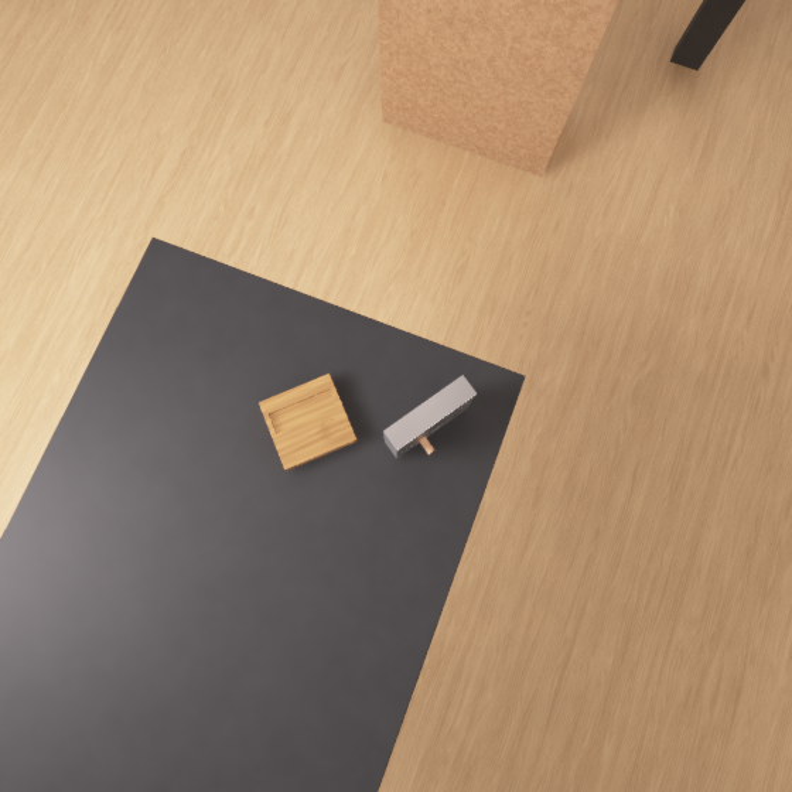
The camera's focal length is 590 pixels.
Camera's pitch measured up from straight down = 11°
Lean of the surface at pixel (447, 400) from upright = 89°
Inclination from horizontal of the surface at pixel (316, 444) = 0°
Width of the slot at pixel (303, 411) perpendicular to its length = 0.03 metres
